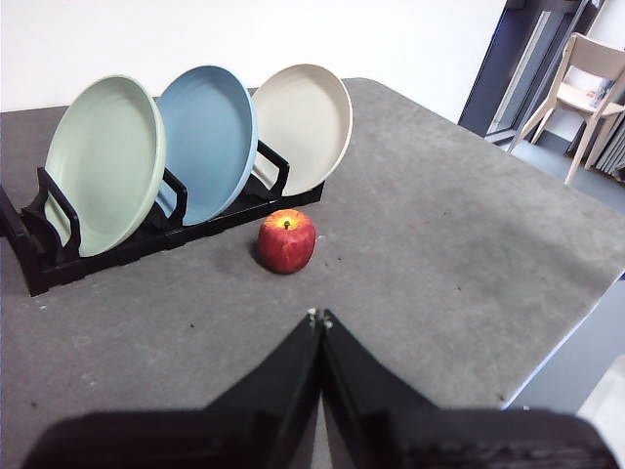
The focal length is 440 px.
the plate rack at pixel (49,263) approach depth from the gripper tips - 30.4 cm
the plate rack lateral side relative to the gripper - left
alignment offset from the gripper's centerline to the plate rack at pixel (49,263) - 27.7 cm left, then 11.6 cm down
